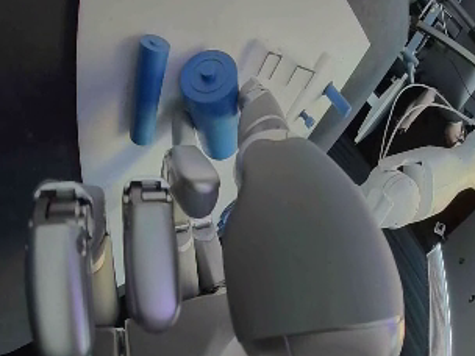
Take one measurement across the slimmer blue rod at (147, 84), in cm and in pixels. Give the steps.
Physical size ~ 5.0 cm
Endpoints: (137, 143), (156, 36)
Size in the image = sqrt((156 - 137)**2 + (143 - 36)**2) = 109 px
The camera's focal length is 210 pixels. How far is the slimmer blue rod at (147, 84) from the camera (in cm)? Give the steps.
Distance from the camera = focal length * physical size / size in the image = 210 * 5.0 / 109 = 9.6 cm
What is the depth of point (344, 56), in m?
0.250
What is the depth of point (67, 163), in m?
0.107
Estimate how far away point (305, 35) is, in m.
0.168
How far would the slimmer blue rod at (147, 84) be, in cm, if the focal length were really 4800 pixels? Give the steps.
Distance from the camera = focal length * physical size / size in the image = 4800 * 5.0 / 109 = 220.2 cm
